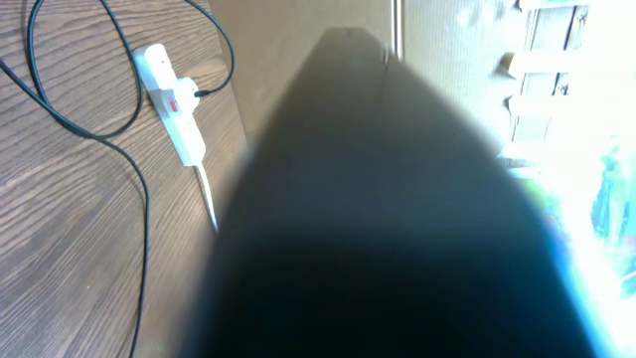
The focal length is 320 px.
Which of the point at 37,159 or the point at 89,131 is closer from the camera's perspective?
the point at 37,159

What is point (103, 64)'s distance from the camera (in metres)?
0.411

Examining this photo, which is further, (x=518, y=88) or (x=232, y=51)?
(x=518, y=88)

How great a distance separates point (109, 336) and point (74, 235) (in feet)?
0.437

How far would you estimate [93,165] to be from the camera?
15.00 inches

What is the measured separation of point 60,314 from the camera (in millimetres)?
323

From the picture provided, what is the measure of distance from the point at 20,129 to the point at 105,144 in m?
0.102

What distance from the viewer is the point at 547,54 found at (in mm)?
772

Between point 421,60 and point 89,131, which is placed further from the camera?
point 421,60

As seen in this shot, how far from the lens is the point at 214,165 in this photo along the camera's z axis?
70.7 centimetres

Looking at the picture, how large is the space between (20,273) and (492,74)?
0.940m

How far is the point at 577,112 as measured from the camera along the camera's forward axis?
848 mm

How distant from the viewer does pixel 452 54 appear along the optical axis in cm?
78.6

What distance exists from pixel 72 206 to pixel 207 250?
314mm

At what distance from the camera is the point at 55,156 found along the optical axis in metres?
0.333

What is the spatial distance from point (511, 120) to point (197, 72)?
31.41 inches

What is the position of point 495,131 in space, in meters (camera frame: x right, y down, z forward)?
(0.486, -0.132, 0.883)

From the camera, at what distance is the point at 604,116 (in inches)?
33.55

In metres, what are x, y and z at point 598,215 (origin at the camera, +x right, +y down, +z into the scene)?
(0.900, 0.114, 1.025)

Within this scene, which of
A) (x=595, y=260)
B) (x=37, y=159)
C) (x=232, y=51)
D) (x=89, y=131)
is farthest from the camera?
(x=595, y=260)

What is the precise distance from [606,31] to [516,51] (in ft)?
0.653

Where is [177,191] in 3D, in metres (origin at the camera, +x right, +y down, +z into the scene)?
(-0.242, 0.020, 0.552)

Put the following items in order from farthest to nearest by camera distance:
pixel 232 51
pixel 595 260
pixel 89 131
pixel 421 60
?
pixel 595 260 > pixel 421 60 > pixel 232 51 > pixel 89 131
